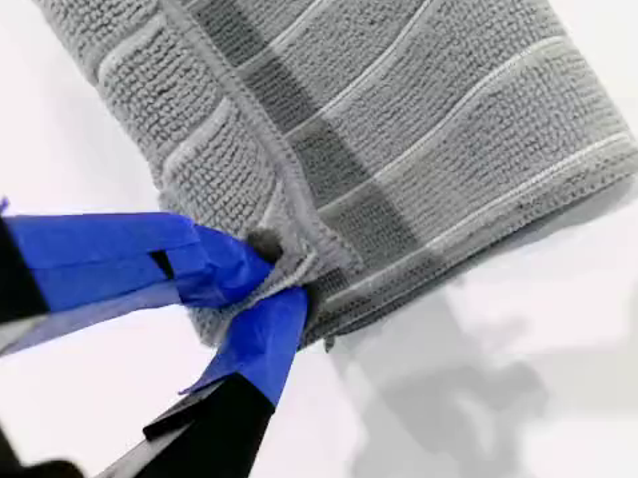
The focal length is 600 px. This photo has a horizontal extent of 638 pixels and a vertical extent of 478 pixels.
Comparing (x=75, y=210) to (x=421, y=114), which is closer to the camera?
(x=421, y=114)

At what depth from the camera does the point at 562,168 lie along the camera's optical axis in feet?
0.441

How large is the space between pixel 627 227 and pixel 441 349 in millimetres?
63

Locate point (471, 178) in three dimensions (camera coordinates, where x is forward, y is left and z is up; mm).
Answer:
(147, -38, 15)

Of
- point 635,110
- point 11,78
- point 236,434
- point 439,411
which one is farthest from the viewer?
point 11,78

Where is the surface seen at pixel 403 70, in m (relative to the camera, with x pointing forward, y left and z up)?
(0.151, -0.021, 0.043)

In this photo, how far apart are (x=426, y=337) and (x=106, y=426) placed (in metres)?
0.169

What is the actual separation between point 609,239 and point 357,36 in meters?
0.081

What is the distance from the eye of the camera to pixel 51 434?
0.304 metres

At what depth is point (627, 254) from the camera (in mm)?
143

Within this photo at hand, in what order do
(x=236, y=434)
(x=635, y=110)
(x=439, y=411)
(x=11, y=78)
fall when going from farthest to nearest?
(x=11, y=78)
(x=439, y=411)
(x=635, y=110)
(x=236, y=434)

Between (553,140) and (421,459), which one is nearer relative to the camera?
(553,140)

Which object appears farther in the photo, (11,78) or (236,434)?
(11,78)

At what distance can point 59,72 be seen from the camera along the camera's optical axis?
0.235 metres

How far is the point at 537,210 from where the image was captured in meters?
0.141

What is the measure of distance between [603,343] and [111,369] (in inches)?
7.87

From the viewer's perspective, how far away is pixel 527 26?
13.4 cm

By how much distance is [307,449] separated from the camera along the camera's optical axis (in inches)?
8.56

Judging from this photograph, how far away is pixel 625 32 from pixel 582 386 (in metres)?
0.089

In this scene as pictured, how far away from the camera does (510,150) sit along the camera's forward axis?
0.140 metres

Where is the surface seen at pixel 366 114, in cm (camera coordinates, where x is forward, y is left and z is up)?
(15.7, -1.2, 3.3)

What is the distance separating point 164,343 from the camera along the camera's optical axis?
243 millimetres

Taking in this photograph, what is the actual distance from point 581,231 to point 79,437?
0.247 meters
